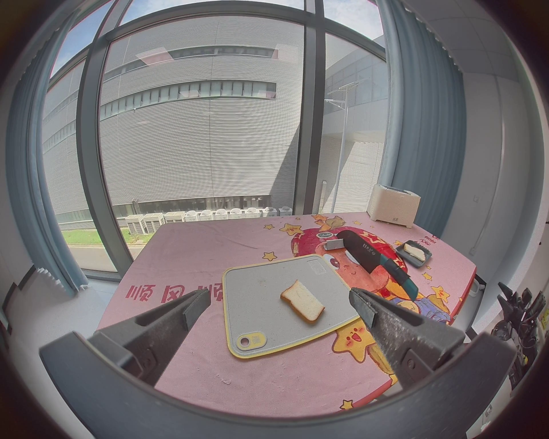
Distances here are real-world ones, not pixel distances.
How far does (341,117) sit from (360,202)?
65.6 cm

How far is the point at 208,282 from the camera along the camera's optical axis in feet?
0.956

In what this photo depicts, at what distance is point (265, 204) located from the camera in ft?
3.292

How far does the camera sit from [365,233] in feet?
1.699

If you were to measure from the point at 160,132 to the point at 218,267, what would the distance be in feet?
2.807

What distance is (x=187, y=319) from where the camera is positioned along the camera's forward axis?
6.8cm

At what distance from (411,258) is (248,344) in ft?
1.722

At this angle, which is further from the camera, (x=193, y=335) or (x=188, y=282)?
(x=188, y=282)

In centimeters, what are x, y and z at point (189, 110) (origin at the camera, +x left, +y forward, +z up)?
(46.4, 63.1, 59.7)

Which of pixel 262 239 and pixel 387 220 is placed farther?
pixel 387 220

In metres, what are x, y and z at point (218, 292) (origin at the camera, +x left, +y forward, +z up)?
(0.113, 0.272, -0.146)

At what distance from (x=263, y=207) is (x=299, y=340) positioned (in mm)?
871

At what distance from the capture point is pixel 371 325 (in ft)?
0.205

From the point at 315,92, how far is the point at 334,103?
0.173 metres

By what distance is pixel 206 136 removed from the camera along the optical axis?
2.374 feet

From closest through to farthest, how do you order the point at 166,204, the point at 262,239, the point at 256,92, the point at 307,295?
the point at 307,295, the point at 262,239, the point at 256,92, the point at 166,204

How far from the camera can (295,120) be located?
78.5 cm

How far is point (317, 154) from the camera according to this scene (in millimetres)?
808

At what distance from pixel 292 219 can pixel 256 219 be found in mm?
145

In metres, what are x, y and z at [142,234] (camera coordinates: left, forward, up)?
(1.010, 0.911, -0.112)

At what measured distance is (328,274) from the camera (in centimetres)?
32.9

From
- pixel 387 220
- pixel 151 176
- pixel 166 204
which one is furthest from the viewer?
pixel 166 204

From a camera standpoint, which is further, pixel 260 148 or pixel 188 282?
pixel 260 148
